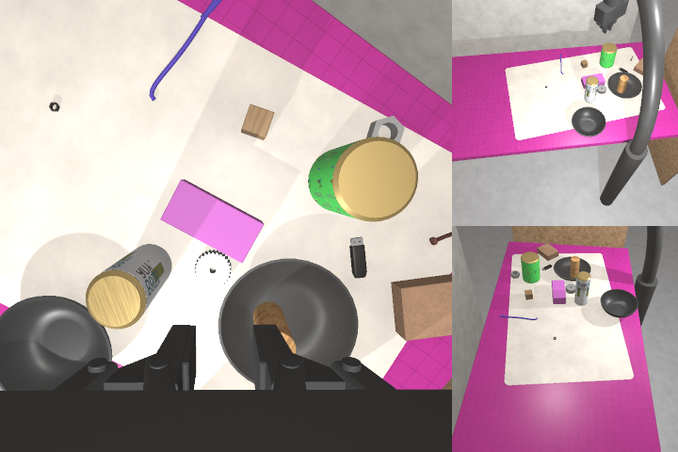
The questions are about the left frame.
Q: From where this photo was taken, how far away is the surface at x=43, y=205?
A: 42.3 centimeters.
Q: Check whether the distance from the camera to the nut at pixel x=391, y=124 exceeds 80 centimeters.
A: No.
Q: Could you estimate how far the can at pixel x=128, y=286 is from the camera?
A: 29.4 centimeters.
Q: depth of the block at pixel x=212, y=220
A: 38.5 centimeters.
Q: I'd like the distance from the camera to the plug at pixel x=358, y=257.
A: 41.3 centimeters.
Q: Is the gap between the camera and the gear at pixel x=210, y=274 smaller than 80 centimeters?
A: Yes.
Q: Depth reading at the bowl at pixel x=303, y=307?
A: 42.7 centimeters.
Q: What distance separates the cube at pixel x=257, y=121 from the camera?
A: 37.7 centimeters.
